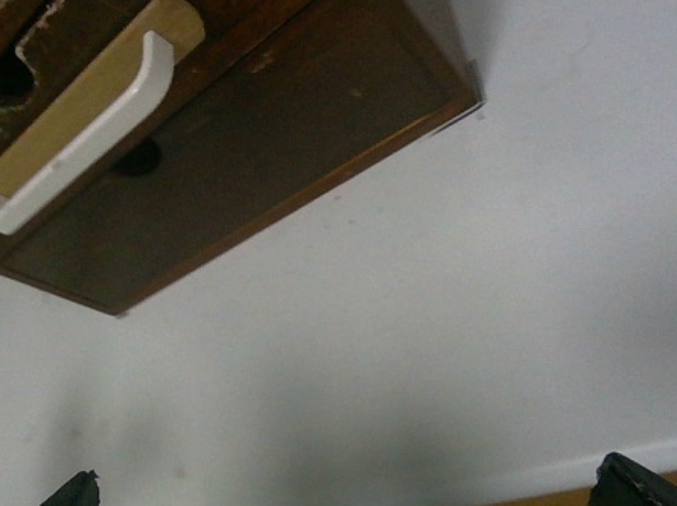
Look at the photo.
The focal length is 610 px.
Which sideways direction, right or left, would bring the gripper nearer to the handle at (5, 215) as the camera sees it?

left

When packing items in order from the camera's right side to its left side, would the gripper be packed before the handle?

yes

